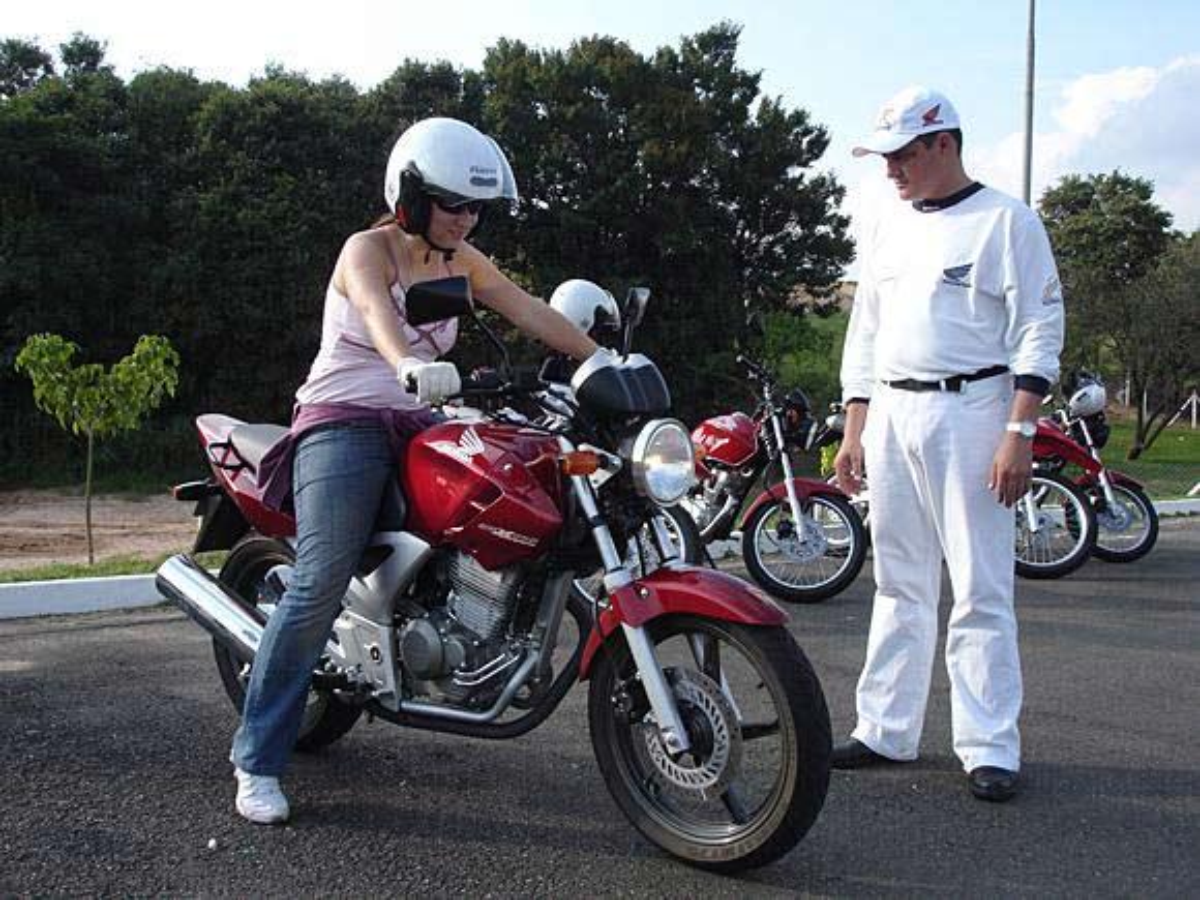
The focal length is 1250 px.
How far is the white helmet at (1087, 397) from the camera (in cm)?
864.1
